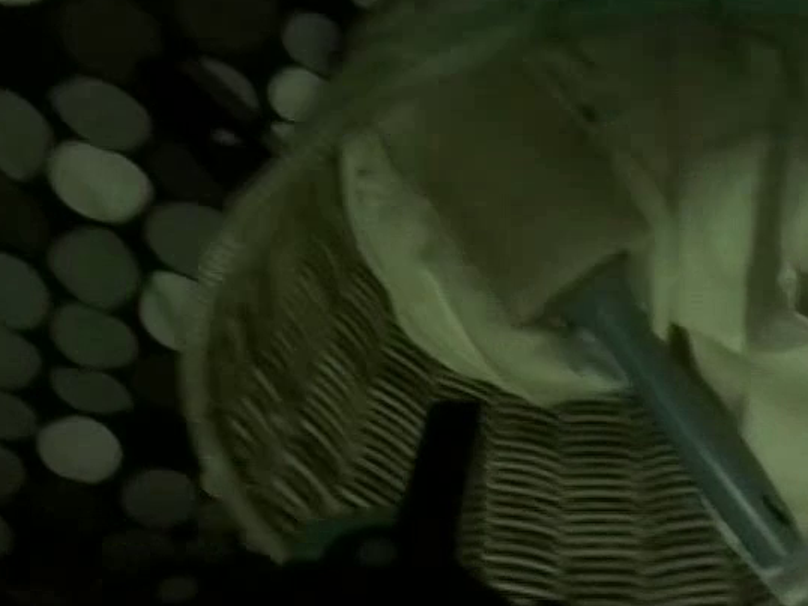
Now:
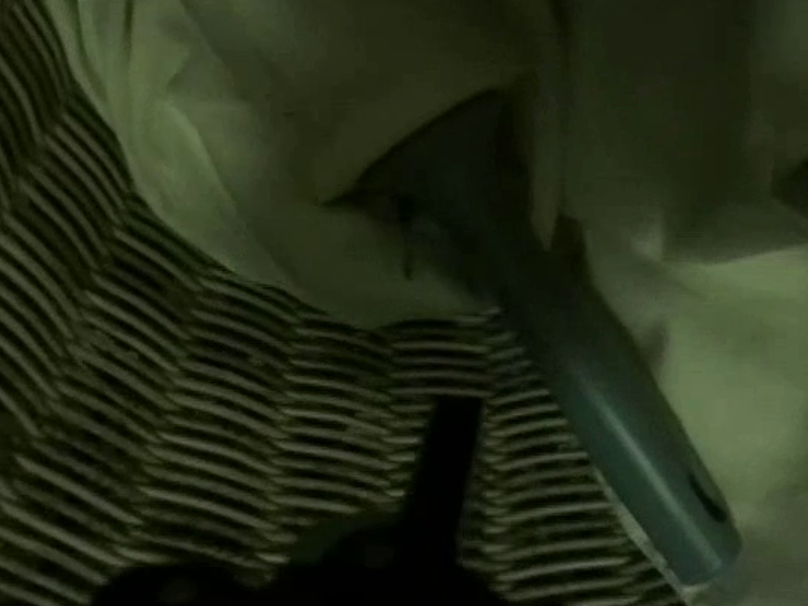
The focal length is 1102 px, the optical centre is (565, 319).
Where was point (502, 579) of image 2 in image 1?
[640, 573]
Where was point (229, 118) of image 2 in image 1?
[459, 274]
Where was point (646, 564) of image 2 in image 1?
[738, 560]
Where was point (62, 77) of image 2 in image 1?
[353, 252]
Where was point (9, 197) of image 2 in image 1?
[330, 330]
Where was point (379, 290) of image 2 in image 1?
[556, 379]
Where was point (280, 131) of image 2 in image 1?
[492, 281]
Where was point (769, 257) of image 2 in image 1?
out of view
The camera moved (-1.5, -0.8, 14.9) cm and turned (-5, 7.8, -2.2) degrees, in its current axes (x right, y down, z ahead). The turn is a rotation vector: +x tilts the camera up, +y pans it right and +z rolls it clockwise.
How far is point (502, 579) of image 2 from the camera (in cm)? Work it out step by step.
Same point in image 1: (640, 573)
Lens distortion: small
With the camera's turn undone = (640, 573) rotated by (5, -7.8, 2.2) degrees = (482, 473)
Shift in y = 473 - 579 = -106 px
Pixels from centre = 473 - 319 = 154 px
Depth = (focal length · move down - pixels from centre · move ahead) / shift = (1102 · (-0.8) - 154 · 14.9) / (-106) = (-881.6 - 2294.6) / (-106) = -3176.2 / (-106) = 30.0 cm
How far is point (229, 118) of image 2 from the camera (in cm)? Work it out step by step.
Same point in image 1: (459, 274)
Lens distortion: small
With the camera's turn undone = (459, 274) rotated by (5, -7.8, 2.2) degrees = (307, 168)
Shift in x = 307 - 229 = 78 px
Pixels from centre = 307 - 565 = -258 px
Depth = (focal length · move right - pixels from centre · move ahead) / shift = (1102 · (-1.5) - (-258) · 14.9) / 78 = (-1653 - (-3844.2)) / 78 = 2191.2 / 78 = 28.1 cm
